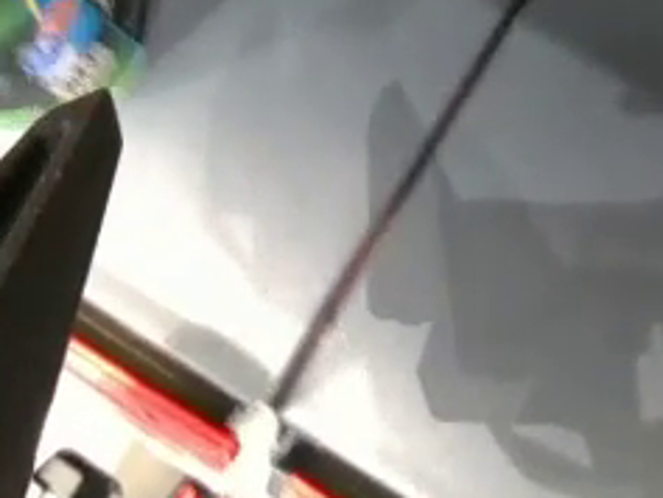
**distance from camera to the spot at pixel (124,351)?**
approx. 25.3 centimeters

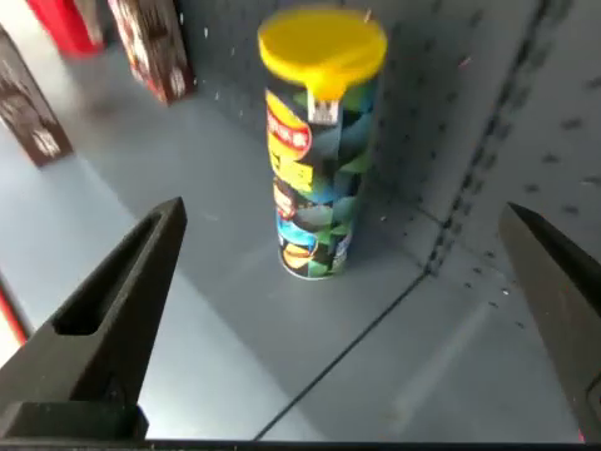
**distance from camera to the spot at pixel (582,31)?**
approx. 20.5 centimeters

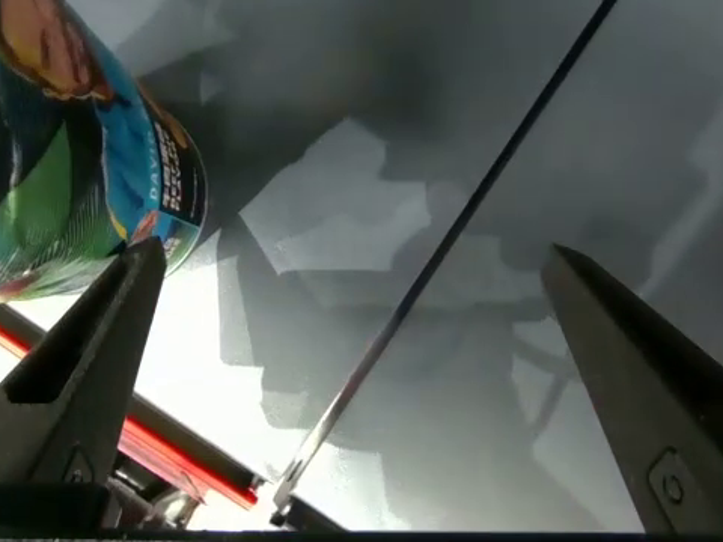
**distance from camera to the spot at pixel (252,500)?**
approx. 17.7 centimeters

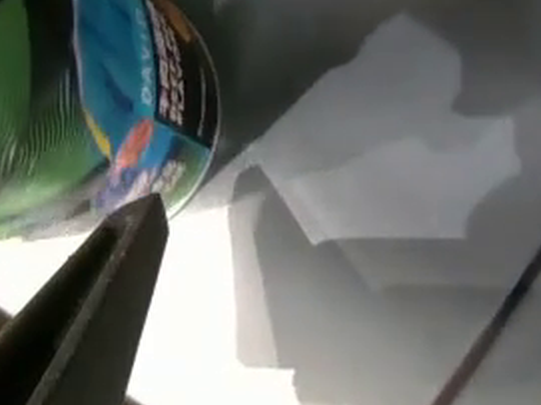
**distance from camera to the spot at pixel (424,102)?**
approx. 18.2 centimeters

